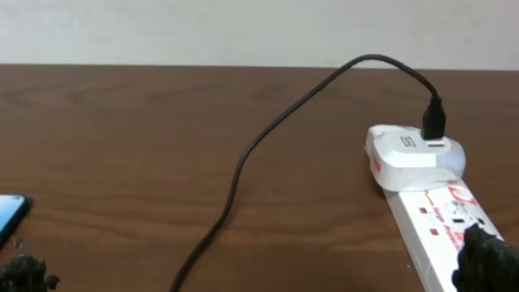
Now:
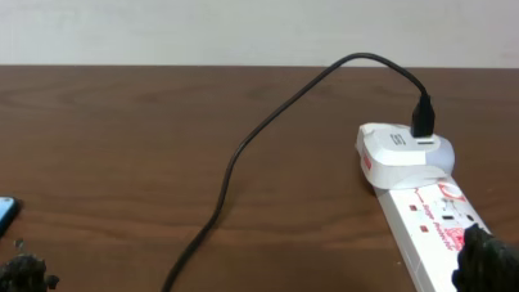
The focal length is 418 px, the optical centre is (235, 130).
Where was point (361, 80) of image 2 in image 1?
[371, 81]
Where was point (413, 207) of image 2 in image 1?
[422, 210]
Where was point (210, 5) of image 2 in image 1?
[219, 6]
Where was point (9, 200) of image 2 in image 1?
[19, 197]
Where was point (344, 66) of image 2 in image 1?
[355, 67]
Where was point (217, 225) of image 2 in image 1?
[226, 226]
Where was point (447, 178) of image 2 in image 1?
[458, 180]
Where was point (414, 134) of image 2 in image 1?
[424, 136]
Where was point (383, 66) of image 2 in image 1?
[394, 68]
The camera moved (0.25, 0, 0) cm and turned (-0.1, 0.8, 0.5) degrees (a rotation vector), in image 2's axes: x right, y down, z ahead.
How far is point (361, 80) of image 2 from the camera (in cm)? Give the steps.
Match in image 1: (371, 81)
Lens distortion: small
With the camera's turn undone = (371, 81) rotated by (0.1, -0.8, -0.5) degrees = (364, 79)
Parallax in x = 364 - 361 = 3 px, too small to triangulate
Estimated depth: about 57.2 cm
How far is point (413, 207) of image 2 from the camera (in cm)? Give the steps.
Match in image 1: (422, 210)
Lens distortion: small
With the camera's turn undone = (422, 210) rotated by (0.1, -0.8, -0.5) degrees = (416, 207)
Parallax in x = 416 - 413 = 3 px, too small to triangulate
Estimated depth: about 32.0 cm
